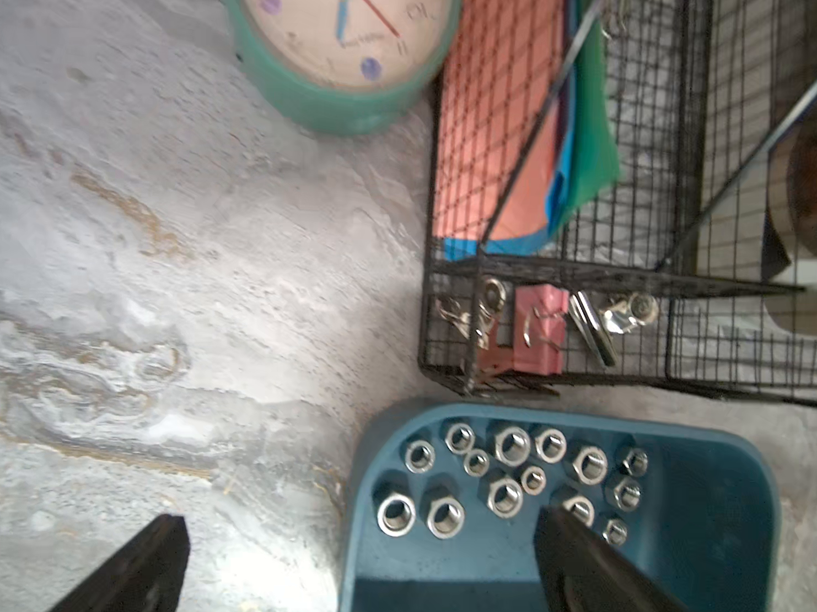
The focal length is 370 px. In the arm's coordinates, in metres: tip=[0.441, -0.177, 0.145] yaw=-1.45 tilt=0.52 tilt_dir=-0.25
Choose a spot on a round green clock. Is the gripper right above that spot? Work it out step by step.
Round green clock: pixel (343, 43)
Where the gripper would land: (318, 406)
Error right in the image ≈ 0.011 m
Error up in the image ≈ 0.181 m
Image right, in the arm's axes = (cos(yaw), sin(yaw)) = (cos(-1.45), sin(-1.45)) = (0.121, -0.993)
Image up, in the arm's axes = (-sin(yaw), cos(yaw)) = (0.993, 0.121)
Move = error right × image right + error up × image up = 0.011 × (0.121, -0.993) + 0.181 × (0.993, 0.121) = (0.181, 0.011) m
Goal = tip + move = (0.441, -0.177) + (0.181, 0.011) = (0.622, -0.166) m
Length of the move = √(0.181² + 0.011²) = 0.181 m
Lined up (within 0.02 m)? 0.181 ≥ 0.02, so no
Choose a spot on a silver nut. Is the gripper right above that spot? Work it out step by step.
Silver nut: pixel (420, 456)
Where the gripper would land: (318, 406)
Error right in the image ≈ 0.063 m
Error up in the image ≈ -0.030 m
Image right, in the arm's axes = (cos(yaw), sin(yaw)) = (cos(-1.45), sin(-1.45)) = (0.121, -0.993)
Image up, in the arm's axes = (-sin(yaw), cos(yaw)) = (0.993, 0.121)
Move = error right × image right + error up × image up = 0.063 × (0.121, -0.993) + (-0.030) × (0.993, 0.121) = (-0.022, -0.066) m
Goal = tip + move = (0.441, -0.177) + (-0.022, -0.066) = (0.419, -0.243) m
Length of the move = √((-0.022)² + (-0.066)²) = 0.070 m
Lined up (within 0.02 m)? 0.070 ≥ 0.02, so no
